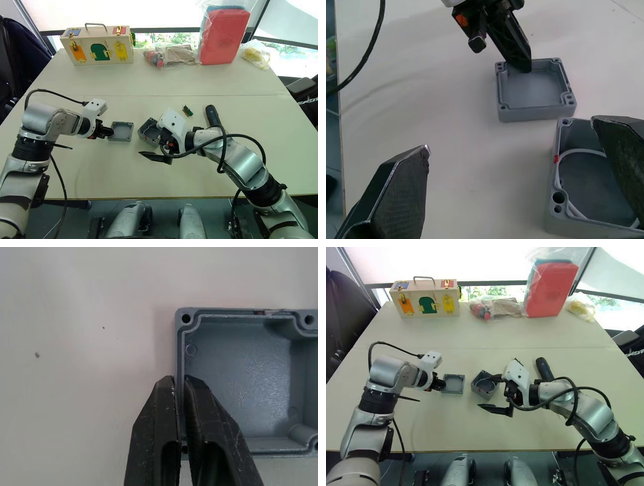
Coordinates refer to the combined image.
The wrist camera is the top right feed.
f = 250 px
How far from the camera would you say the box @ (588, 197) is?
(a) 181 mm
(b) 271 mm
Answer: (a)
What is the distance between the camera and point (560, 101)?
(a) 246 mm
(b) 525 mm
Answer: (a)
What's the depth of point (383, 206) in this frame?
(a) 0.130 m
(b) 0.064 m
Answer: (b)
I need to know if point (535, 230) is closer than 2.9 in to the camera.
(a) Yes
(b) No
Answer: (b)
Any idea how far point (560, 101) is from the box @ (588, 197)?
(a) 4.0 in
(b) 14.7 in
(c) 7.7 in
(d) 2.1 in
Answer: (a)
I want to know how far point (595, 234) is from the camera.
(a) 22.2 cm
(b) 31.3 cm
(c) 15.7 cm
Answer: (c)
